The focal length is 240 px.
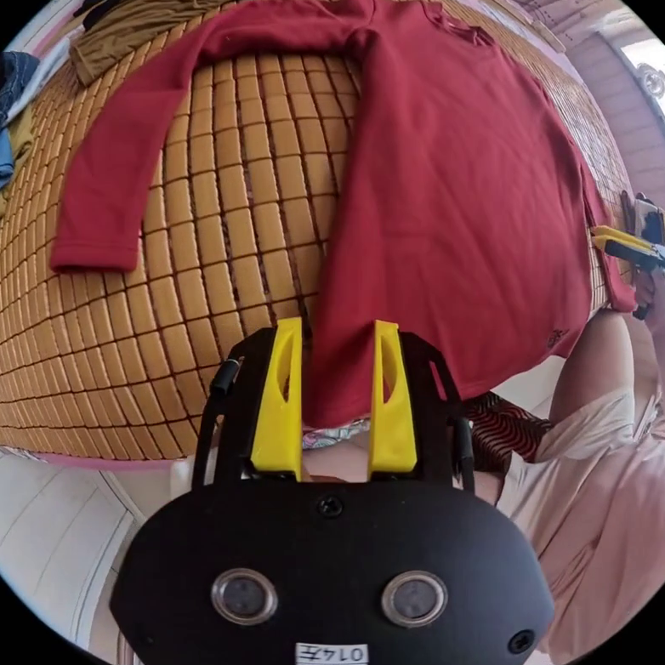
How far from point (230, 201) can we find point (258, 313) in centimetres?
9.2

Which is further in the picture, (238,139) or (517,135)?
(517,135)

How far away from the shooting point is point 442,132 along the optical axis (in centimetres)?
17.7

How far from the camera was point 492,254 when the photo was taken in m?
0.208

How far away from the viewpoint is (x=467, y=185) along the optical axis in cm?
19.1

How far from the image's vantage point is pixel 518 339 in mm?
237

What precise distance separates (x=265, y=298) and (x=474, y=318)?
198mm

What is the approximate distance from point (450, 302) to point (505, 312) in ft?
0.276

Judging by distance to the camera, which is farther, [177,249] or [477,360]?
[477,360]

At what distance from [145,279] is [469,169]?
32.4 cm

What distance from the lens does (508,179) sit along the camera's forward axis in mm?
201

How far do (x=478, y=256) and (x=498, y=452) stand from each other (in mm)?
369

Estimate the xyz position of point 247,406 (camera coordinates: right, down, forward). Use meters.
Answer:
(-0.028, 0.025, 0.076)

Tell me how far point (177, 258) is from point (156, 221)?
3.9 centimetres

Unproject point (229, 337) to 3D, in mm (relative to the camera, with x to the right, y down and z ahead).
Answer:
(-81, 4, 177)

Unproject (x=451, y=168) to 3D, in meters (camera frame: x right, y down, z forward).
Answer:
(0.117, -0.161, 0.185)

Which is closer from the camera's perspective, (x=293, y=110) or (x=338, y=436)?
(x=293, y=110)

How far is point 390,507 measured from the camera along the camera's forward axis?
0.047 m

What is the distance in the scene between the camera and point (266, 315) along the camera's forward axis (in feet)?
0.591

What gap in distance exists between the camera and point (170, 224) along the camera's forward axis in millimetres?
155

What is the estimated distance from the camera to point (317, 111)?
16.1cm
